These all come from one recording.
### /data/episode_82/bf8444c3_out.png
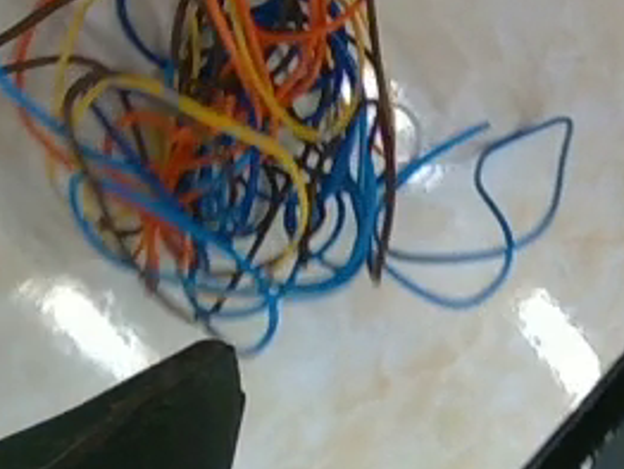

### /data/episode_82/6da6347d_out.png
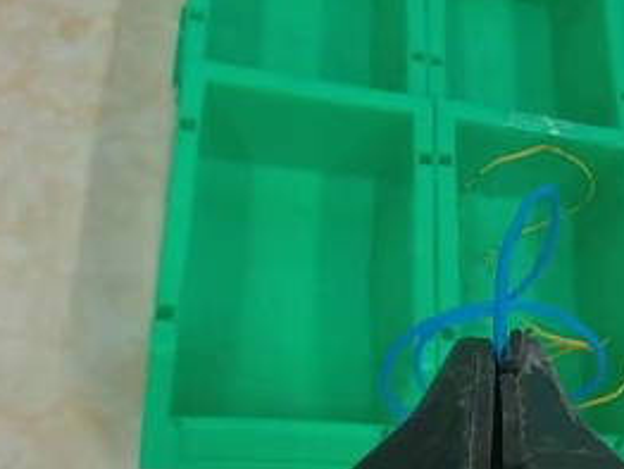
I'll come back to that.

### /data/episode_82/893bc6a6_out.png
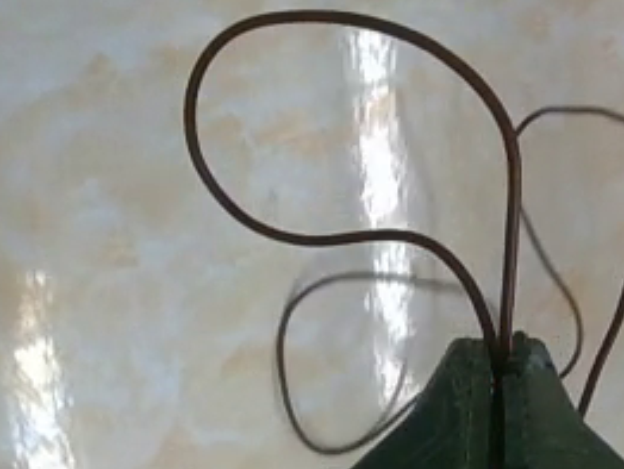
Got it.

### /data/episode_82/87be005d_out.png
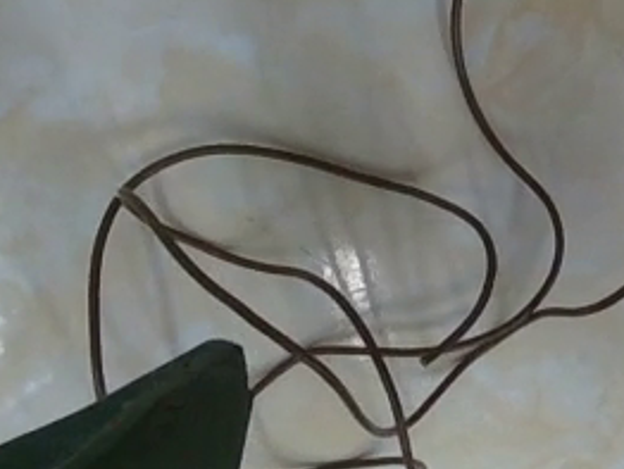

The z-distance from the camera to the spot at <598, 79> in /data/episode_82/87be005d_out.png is 18.4cm.
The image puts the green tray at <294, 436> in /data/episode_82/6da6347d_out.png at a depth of 42.2cm.
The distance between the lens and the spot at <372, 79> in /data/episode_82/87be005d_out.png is 18.3cm.
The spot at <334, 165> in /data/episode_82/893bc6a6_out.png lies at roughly 28.9cm from the camera.
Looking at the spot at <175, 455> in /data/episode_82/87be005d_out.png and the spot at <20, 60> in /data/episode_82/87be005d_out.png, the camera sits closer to the spot at <175, 455> in /data/episode_82/87be005d_out.png.
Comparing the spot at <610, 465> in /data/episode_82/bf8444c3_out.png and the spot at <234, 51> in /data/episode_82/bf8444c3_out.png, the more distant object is the spot at <610, 465> in /data/episode_82/bf8444c3_out.png.
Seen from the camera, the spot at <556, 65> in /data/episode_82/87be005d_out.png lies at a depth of 18.3cm.
